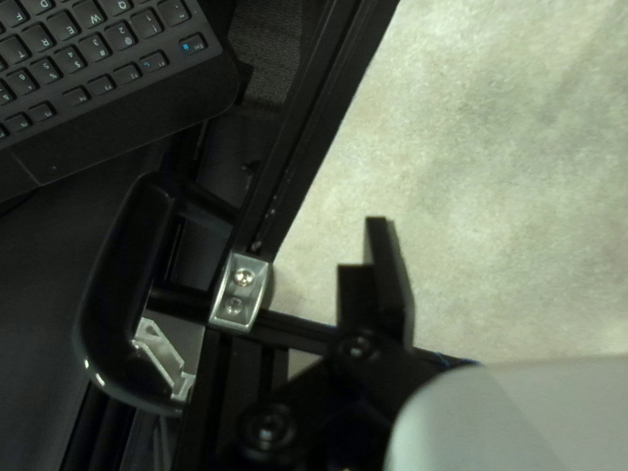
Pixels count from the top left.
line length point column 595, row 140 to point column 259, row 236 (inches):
5.5
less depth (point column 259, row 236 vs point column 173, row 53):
point column 259, row 236
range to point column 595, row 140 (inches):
8.9
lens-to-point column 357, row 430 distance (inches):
4.2
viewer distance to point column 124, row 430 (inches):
23.7
